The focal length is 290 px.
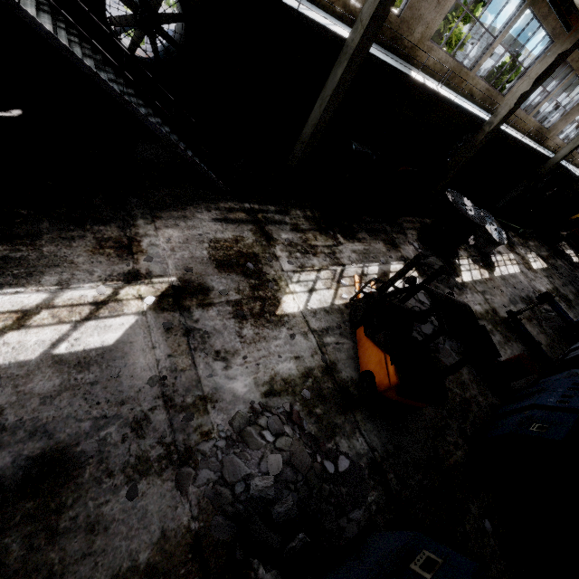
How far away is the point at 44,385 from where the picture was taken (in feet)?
13.0

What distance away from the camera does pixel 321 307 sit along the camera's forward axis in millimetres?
7250

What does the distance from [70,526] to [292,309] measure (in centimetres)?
486

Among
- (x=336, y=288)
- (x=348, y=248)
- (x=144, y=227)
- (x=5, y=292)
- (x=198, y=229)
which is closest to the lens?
(x=5, y=292)

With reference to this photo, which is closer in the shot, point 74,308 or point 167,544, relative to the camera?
point 167,544

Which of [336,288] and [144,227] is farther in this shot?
[336,288]

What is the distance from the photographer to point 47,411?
12.6 feet

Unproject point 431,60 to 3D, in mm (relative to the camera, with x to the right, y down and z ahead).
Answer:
(6037, -9717, 12266)

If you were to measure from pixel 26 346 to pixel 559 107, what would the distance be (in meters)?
89.5

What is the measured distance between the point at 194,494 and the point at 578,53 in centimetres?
2566

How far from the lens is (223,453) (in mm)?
4434

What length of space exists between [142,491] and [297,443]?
87.5 inches

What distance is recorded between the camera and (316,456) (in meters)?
4.84

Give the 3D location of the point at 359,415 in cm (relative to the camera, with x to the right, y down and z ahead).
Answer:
(143, 257, 589)

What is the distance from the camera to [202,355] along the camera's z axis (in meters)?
5.19

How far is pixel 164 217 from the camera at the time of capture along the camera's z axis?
263 inches

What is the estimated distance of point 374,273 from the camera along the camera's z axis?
9.18 metres

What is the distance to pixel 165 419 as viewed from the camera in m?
4.36

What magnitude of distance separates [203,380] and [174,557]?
2225 mm

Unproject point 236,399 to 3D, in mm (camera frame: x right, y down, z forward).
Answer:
(-913, 1897, 4996)

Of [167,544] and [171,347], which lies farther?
[171,347]

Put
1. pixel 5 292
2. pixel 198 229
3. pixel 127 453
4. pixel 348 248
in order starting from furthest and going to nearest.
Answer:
pixel 348 248
pixel 198 229
pixel 5 292
pixel 127 453

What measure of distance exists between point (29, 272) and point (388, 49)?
1362 cm
